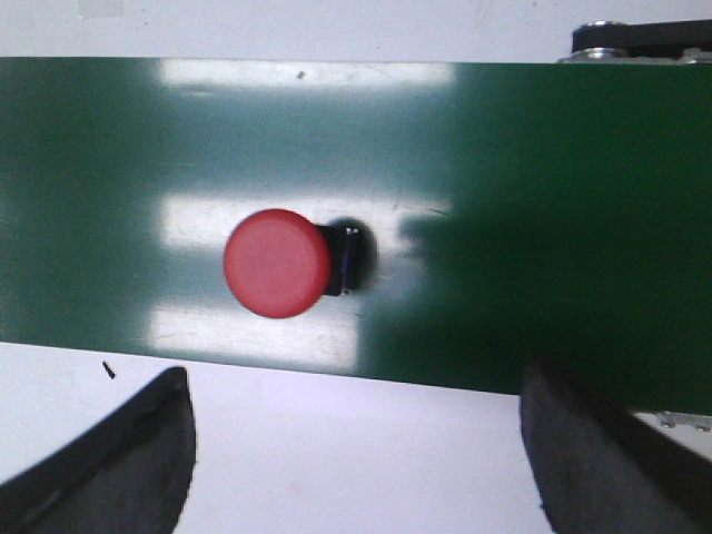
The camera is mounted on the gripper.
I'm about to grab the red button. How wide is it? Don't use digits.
Thirty-four millimetres

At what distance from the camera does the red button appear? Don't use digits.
One hundred sixty-nine millimetres

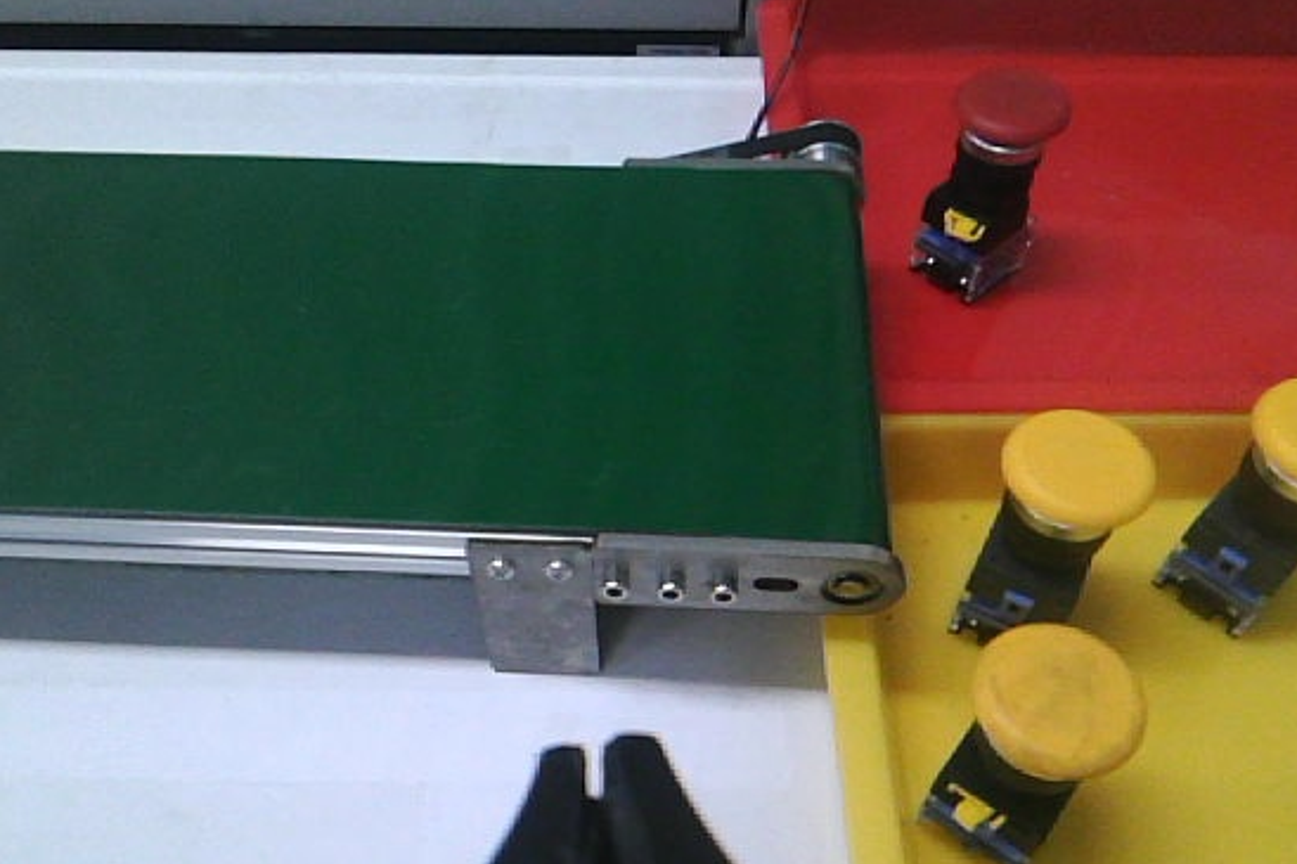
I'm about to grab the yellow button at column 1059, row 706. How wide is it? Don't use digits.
Thirty-seven millimetres

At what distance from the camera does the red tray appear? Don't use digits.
Four hundred forty millimetres

